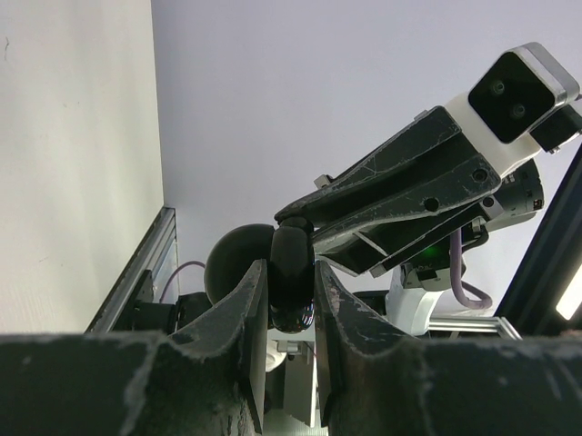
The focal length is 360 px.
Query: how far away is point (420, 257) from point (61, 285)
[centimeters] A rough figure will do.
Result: 36 centimeters.
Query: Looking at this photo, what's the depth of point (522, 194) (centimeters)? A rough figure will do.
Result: 26 centimeters.
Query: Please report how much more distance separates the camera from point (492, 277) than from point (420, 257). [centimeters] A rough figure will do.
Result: 63 centimeters.
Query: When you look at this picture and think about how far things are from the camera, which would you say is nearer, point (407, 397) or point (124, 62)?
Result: Point (407, 397).
